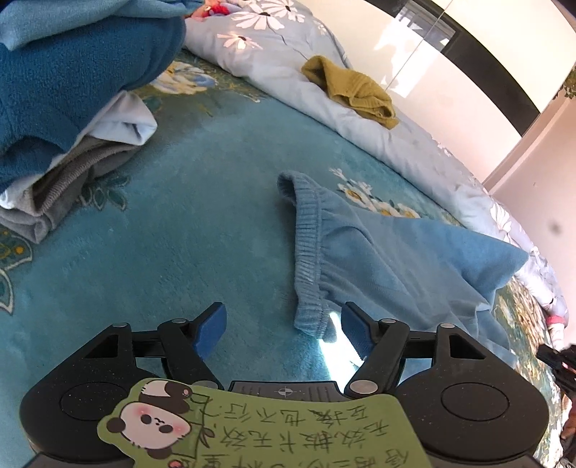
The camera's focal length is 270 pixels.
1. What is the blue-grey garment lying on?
It is lying on a teal bedspread with a floral pattern.
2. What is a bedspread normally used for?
covering a bed
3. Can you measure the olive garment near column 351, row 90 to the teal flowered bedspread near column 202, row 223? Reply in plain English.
The segment joining the olive garment near column 351, row 90 and the teal flowered bedspread near column 202, row 223 has a length of 48.4 cm.
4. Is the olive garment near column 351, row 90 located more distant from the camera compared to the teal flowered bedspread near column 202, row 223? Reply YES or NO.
YES.
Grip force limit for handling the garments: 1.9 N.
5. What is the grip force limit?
The grip force limit is 1.9 N.
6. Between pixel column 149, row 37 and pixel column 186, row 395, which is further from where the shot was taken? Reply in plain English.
Looking at pixel column 186, row 395 and pixel column 149, row 37, the one further back is pixel column 149, row 37.
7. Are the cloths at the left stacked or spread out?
They are stacked in a pile.
